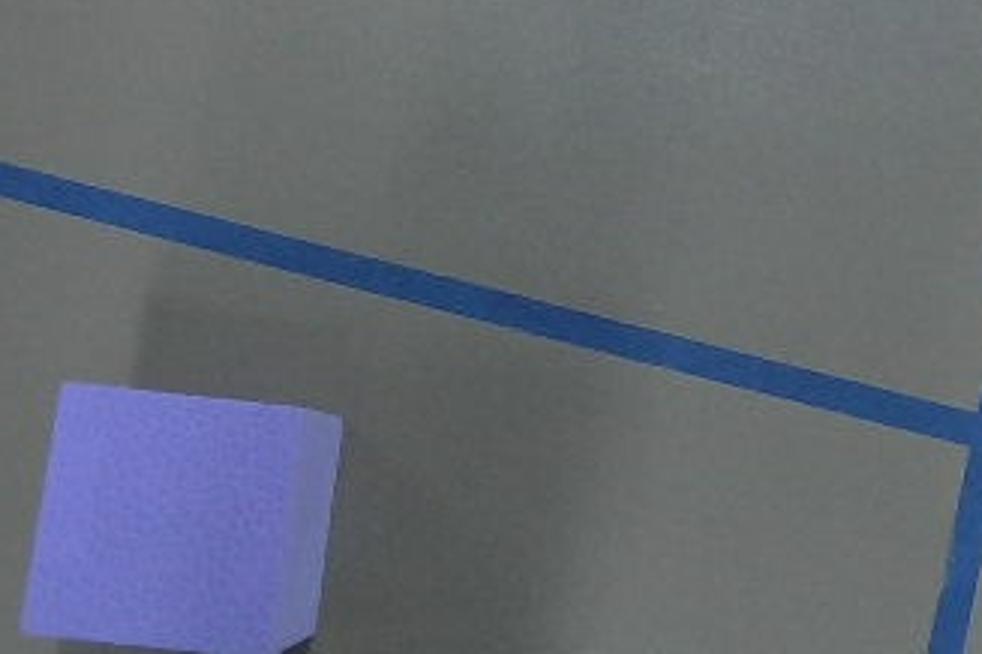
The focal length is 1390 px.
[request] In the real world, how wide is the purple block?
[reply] 2.9 inches
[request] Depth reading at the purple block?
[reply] 13.5 inches
